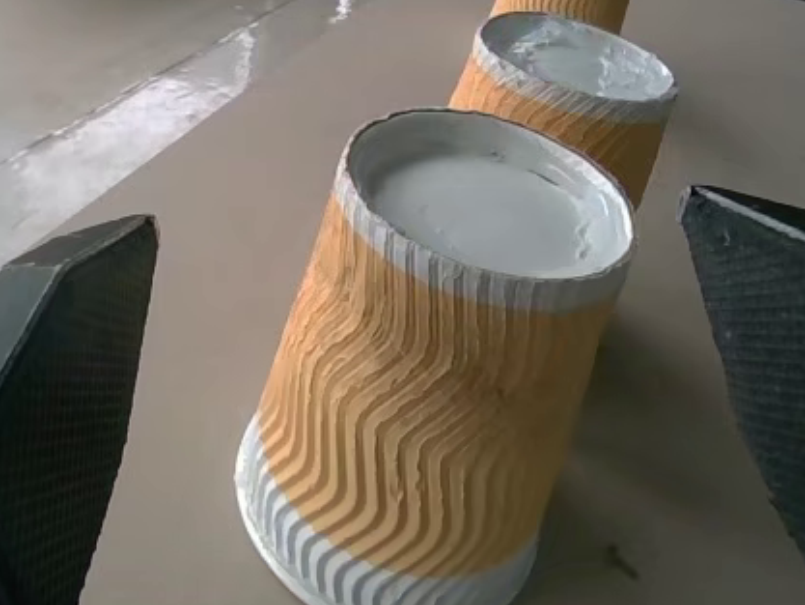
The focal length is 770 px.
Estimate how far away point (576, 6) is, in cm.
35.6
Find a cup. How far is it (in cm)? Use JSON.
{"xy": [437, 374], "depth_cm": 12.5}
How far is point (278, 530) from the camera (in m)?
0.158
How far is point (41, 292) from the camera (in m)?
0.071
